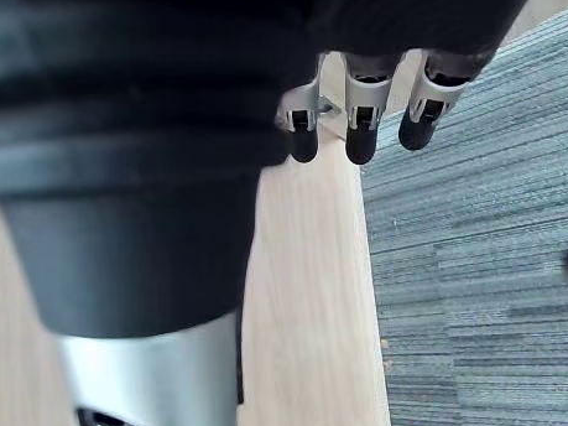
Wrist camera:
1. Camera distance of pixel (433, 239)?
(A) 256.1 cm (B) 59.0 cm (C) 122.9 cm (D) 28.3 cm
B
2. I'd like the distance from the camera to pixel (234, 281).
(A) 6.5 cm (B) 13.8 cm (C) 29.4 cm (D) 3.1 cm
A
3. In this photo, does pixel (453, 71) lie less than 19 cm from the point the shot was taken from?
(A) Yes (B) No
A
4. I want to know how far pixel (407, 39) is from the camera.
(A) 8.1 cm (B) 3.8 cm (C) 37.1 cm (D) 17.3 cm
A
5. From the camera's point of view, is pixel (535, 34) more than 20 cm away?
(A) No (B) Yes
B
